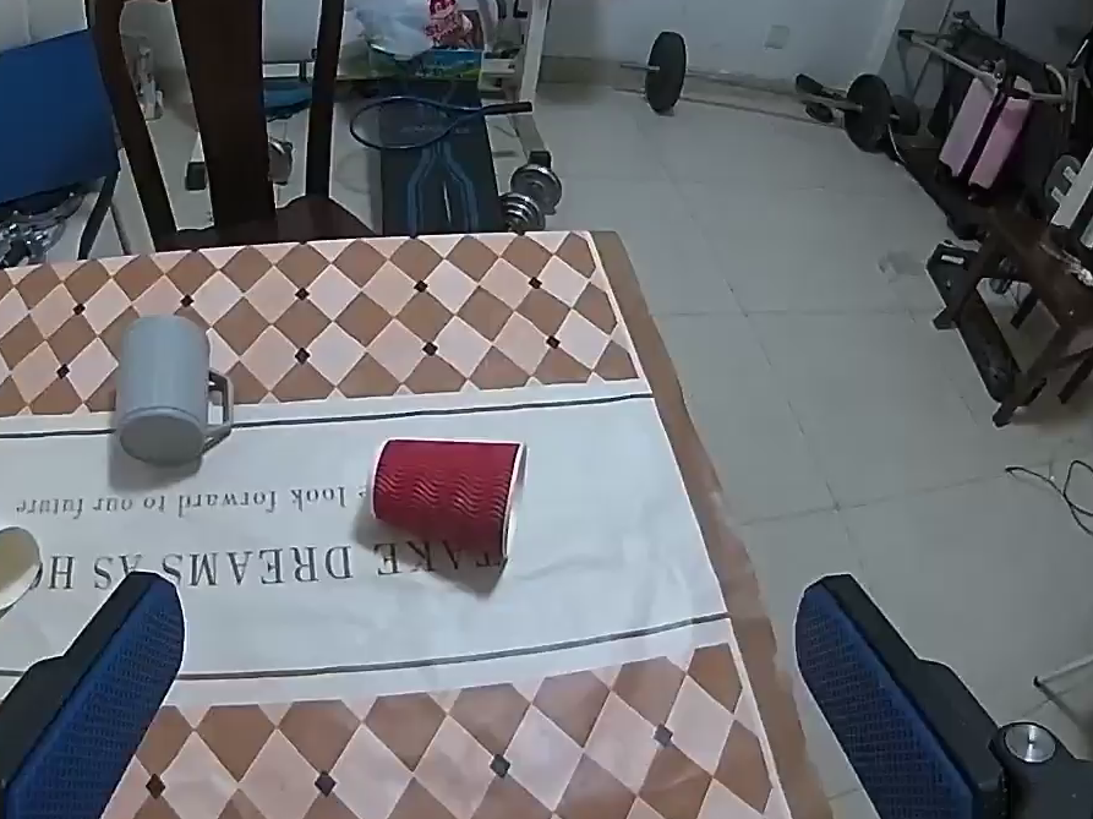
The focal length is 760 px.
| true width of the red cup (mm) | 111 |
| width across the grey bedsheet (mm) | not in frame |
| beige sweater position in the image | no beige sweater visible |
